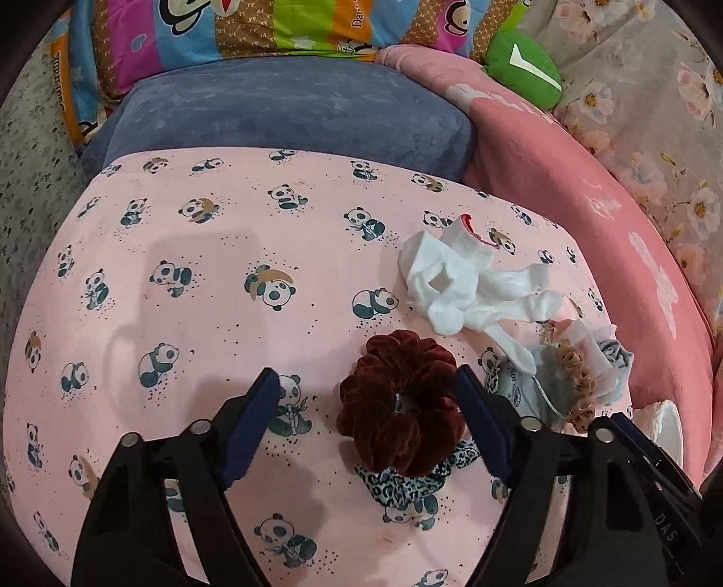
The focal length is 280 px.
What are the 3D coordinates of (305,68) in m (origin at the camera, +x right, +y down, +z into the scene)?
(-0.140, -0.505, 0.453)

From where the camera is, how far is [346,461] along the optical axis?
0.131 meters

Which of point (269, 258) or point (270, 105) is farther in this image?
point (270, 105)

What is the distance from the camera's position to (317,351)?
160mm

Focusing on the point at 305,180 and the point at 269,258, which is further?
the point at 305,180

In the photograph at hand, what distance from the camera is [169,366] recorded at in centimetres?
13.0

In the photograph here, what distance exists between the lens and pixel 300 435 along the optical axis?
0.133 m

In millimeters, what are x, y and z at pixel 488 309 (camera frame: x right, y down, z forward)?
(80, 9, 174)

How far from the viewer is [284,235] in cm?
19.7

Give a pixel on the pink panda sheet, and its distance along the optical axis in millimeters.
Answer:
(203, 280), 164 millimeters

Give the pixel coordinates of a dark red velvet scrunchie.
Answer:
(400, 401)

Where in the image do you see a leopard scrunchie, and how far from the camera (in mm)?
(406,486), 119 mm

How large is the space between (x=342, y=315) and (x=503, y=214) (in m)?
0.237

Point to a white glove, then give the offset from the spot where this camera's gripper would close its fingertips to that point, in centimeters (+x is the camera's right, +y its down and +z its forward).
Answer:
(460, 281), offset (5.7, -4.4, 3.5)

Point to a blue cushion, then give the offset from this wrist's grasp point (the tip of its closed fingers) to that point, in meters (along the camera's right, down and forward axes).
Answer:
(289, 108), offset (-0.112, -0.303, 0.189)

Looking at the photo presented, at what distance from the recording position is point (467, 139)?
1.701 feet

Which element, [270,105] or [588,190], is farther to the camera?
[588,190]

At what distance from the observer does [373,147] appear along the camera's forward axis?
425 millimetres

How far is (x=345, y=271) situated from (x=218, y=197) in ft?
0.426

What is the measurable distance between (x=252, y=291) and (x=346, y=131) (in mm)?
328

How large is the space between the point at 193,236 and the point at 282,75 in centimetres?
45.9

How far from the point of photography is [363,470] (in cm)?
12.9
